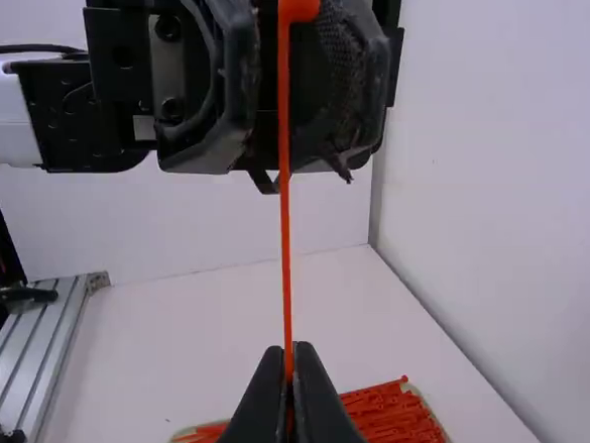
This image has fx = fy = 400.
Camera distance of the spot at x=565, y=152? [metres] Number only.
0.477
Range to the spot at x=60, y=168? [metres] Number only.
0.204
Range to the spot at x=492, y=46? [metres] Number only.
0.561
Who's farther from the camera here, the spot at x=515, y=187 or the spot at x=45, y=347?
spot at x=45, y=347
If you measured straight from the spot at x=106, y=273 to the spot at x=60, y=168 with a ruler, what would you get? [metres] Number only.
0.720
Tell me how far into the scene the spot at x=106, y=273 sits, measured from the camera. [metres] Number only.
0.849
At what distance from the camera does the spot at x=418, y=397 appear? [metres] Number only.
0.592
